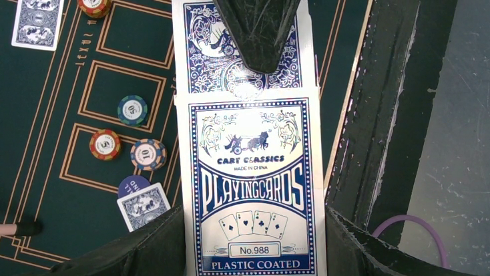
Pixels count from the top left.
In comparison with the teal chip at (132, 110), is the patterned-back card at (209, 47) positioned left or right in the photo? Right
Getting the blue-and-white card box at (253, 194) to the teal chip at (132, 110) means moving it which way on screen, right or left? Left
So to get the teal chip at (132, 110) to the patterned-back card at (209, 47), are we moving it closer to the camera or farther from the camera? Closer
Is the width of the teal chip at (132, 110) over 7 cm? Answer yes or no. No
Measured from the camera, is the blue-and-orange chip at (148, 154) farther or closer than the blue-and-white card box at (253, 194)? Farther
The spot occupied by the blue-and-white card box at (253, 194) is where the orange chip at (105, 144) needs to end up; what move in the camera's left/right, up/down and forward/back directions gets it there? 20.9 cm to the right, 3.8 cm down, 24.9 cm back
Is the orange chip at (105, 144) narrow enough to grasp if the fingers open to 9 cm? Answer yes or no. Yes
